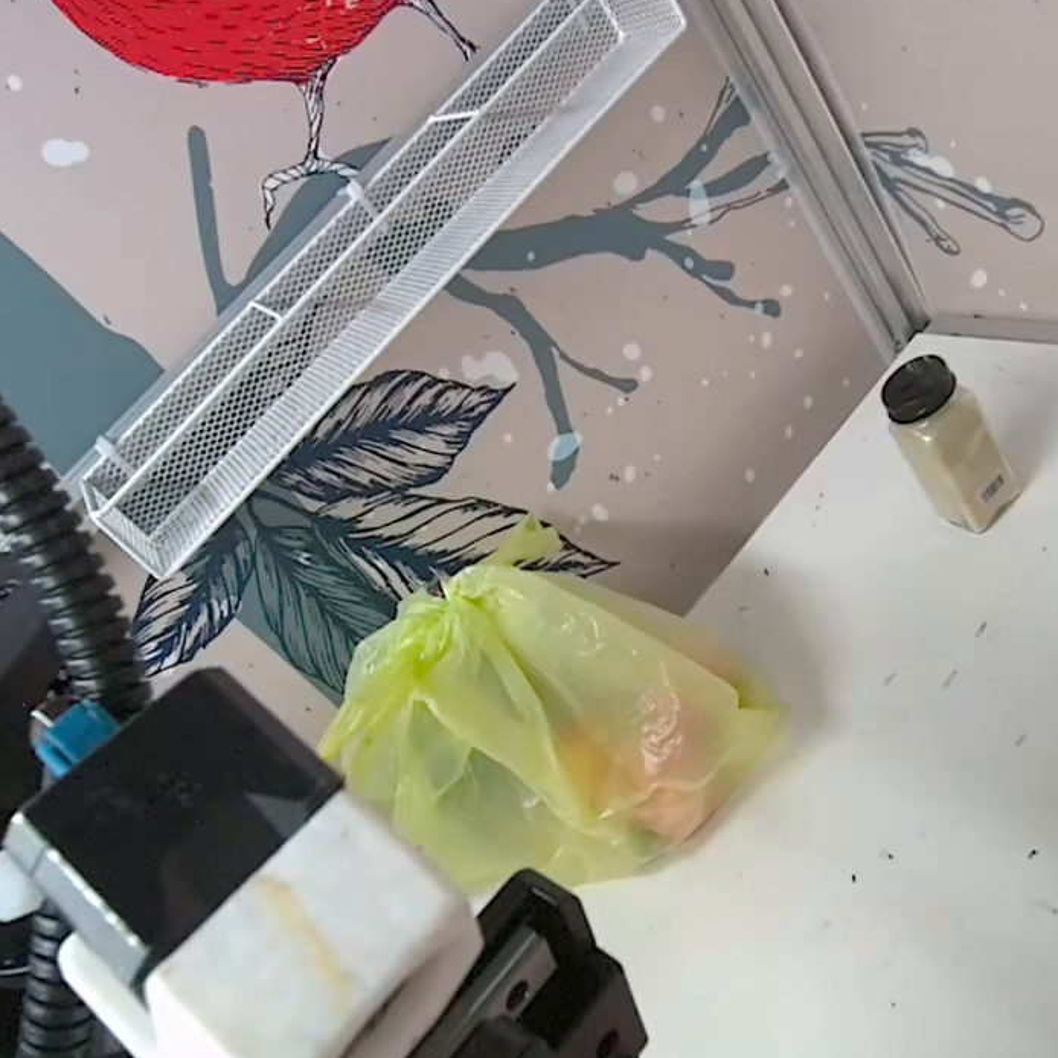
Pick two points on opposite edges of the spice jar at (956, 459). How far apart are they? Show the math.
Real size ≈ 11.0 cm
Edge pixels: (907, 363), (990, 524)
Size in pixels = √((990 - 907)² + (524 - 363)²) = 181 px
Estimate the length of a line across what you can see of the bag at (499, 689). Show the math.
Real size ≈ 21.8 cm
Edge pixels: (402, 604), (676, 844)
Size in pixels = √((676 - 402)² + (844 - 604)²) = 364 px
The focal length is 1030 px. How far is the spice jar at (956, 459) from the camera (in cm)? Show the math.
Depth = focal length · real size / size in pixels = 1030 · 11.0 / 181 = 62.6 cm
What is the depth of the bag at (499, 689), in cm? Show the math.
Depth = focal length · real size / size in pixels = 1030 · 21.8 / 364 = 61.7 cm
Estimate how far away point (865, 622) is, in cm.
67.5
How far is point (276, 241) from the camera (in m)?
0.660
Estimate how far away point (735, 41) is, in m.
0.755
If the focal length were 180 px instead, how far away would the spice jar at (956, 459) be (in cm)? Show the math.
Depth = focal length · real size / size in pixels = 180 · 11.0 / 181 = 10.9 cm
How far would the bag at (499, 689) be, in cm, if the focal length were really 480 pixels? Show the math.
Depth = focal length · real size / size in pixels = 480 · 21.8 / 364 = 28.7 cm
